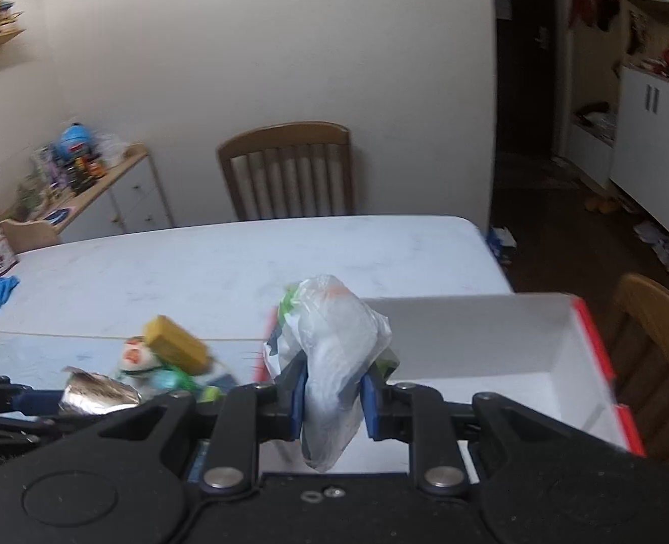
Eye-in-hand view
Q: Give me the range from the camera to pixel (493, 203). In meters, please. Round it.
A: I'd say 2.17m.
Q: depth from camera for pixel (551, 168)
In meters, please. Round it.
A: Somewhere near 2.47m.
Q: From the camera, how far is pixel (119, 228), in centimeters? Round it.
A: 110cm or so.
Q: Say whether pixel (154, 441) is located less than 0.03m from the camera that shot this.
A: no
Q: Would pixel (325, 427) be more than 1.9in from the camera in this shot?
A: yes
